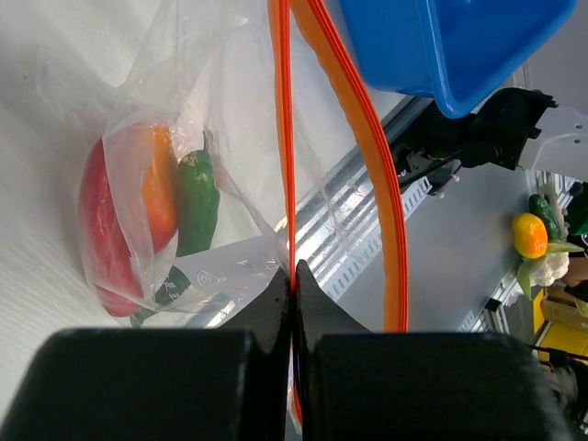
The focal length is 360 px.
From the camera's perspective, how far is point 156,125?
32.4 cm

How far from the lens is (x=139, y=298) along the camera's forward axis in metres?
0.314

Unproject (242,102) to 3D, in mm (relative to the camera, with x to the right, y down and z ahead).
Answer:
(-57, -126, 372)

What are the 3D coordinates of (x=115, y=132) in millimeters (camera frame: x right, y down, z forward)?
(-150, -75, 295)

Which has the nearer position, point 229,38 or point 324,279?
point 229,38

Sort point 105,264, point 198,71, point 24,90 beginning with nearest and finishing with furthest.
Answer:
1. point 24,90
2. point 105,264
3. point 198,71

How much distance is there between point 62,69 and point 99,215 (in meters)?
0.112

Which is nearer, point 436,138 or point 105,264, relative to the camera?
point 105,264

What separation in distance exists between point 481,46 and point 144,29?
39.2cm

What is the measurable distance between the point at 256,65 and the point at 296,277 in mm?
307

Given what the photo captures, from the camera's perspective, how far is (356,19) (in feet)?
1.245

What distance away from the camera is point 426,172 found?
0.524 meters

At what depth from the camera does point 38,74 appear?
25.3 centimetres

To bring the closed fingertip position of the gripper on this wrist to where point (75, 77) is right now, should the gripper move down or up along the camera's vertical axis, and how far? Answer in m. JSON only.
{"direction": "up", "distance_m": 0.127}

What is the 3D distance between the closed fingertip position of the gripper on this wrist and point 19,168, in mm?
235

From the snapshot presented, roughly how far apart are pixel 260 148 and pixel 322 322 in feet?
1.073

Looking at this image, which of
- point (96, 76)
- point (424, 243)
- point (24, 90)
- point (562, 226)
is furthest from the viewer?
point (562, 226)

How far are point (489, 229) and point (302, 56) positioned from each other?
54.6 cm

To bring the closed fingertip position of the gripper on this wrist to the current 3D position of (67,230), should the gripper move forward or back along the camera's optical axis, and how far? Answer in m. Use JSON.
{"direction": "forward", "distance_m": 0.136}

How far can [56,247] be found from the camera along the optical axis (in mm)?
283

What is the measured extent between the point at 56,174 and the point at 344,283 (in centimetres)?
35.6

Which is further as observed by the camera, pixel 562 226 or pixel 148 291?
pixel 562 226

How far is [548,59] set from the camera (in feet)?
2.093

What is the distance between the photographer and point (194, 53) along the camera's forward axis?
330mm

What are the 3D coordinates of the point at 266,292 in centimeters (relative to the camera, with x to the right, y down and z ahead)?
(-0.9, 2.1, 10.7)

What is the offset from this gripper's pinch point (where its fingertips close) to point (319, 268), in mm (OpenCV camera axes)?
(30, 40, 311)

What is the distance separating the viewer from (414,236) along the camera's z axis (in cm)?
57.2
